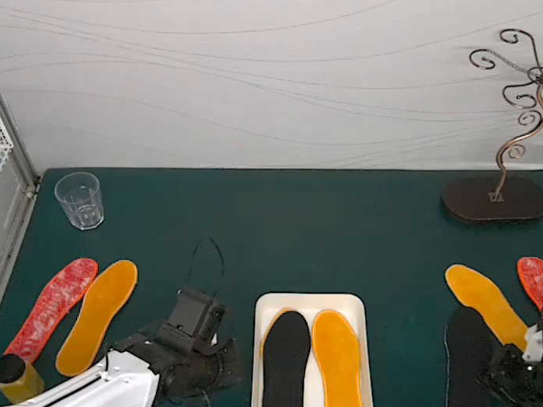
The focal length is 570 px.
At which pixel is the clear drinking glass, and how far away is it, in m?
(78, 193), 1.149 m
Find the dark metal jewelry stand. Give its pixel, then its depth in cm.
(484, 199), 119.3 cm
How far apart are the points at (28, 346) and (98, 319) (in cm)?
12.1
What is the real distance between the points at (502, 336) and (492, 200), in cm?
31.8
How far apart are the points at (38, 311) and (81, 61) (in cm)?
46.2
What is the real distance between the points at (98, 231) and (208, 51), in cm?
41.6
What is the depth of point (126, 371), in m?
0.597
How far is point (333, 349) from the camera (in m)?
0.964
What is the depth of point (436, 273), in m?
1.085
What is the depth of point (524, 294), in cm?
104.8
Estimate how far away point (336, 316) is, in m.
1.012
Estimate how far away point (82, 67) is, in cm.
106.5
